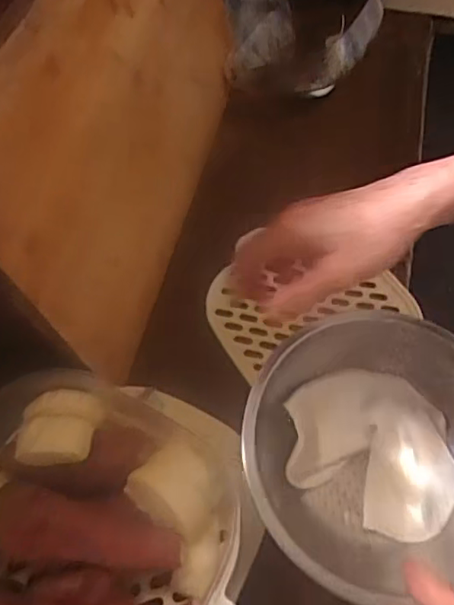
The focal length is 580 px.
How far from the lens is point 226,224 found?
1.151 metres

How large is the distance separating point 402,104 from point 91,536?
860 millimetres

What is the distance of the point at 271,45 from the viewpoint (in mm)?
937

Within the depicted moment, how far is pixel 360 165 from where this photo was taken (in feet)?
3.635

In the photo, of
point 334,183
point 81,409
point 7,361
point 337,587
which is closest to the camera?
point 337,587

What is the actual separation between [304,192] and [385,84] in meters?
0.266

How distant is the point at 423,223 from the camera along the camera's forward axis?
1.234 ft

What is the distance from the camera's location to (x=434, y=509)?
19.92 inches

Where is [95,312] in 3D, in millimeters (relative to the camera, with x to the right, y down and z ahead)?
(-130, 8, 595)

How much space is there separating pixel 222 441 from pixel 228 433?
0.012 m

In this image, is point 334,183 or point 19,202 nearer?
point 19,202

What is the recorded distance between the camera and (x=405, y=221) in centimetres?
37.4

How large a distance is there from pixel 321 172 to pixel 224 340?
1.740 feet

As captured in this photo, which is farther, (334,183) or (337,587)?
(334,183)

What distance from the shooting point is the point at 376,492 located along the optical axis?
0.518m

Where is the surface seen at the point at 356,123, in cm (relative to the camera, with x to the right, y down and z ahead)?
(23.1, -31.9, 100.2)

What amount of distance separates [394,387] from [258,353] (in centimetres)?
18.7

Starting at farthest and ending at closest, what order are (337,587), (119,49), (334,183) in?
(334,183)
(119,49)
(337,587)

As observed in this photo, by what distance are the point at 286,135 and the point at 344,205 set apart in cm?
63.7

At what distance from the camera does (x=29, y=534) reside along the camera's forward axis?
453 mm

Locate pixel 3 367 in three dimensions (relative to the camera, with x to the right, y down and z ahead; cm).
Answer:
(-23.8, 6.7, 65.0)

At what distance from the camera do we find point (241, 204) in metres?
1.117

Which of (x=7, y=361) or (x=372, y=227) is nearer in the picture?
(x=372, y=227)
